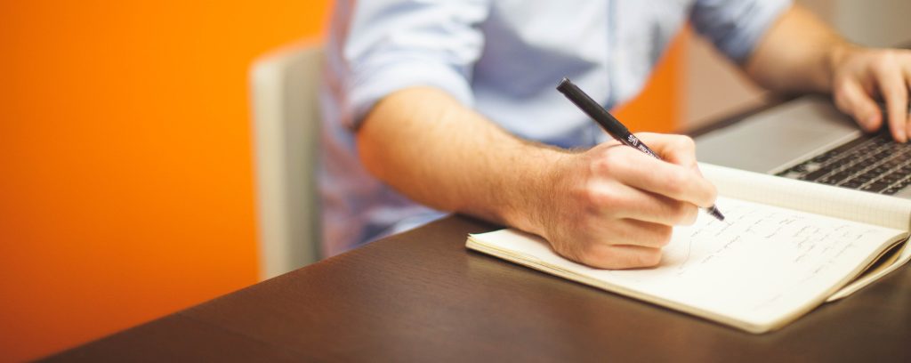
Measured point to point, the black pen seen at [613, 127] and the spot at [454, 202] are 6.4 inches apart.
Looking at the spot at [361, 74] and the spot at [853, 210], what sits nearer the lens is the spot at [853, 210].
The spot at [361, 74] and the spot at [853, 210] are 15.5 inches apart.
